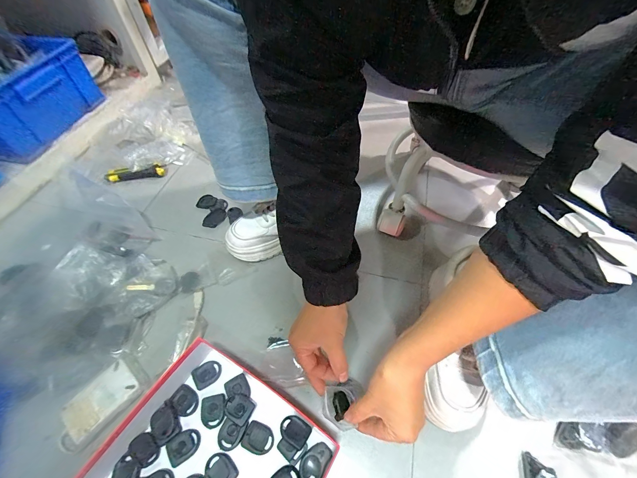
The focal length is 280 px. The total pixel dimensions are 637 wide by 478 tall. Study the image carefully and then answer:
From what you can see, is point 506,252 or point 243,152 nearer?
point 506,252

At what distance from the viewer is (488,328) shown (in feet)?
0.751

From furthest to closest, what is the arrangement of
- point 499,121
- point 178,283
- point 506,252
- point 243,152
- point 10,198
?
point 10,198
point 178,283
point 243,152
point 499,121
point 506,252

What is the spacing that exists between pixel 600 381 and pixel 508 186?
51.1 cm

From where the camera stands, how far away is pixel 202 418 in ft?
1.243

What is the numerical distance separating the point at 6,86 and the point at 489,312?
876 millimetres

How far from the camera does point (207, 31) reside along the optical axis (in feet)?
0.980

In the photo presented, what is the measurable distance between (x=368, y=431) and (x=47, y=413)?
0.444 meters

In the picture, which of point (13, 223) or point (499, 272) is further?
point (13, 223)

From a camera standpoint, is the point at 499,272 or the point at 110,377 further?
the point at 110,377

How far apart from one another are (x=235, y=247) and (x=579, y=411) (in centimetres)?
46.9

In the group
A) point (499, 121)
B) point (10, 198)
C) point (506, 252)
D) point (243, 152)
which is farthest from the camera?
point (10, 198)

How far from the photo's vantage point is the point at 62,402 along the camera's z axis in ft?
1.328

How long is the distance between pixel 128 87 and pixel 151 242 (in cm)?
57.4

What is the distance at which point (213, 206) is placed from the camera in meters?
0.601

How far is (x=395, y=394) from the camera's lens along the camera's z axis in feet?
0.901

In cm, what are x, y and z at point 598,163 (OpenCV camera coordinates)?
(17.3, -4.6, 17.4)

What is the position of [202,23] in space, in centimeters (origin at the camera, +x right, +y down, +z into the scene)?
(-12.1, -22.3, 29.3)

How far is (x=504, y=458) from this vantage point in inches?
14.13

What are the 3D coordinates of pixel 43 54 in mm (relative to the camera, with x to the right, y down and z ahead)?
(-641, -429, 656)

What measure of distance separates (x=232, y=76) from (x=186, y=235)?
330 mm

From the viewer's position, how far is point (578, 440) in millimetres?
353

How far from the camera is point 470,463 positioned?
0.356 metres
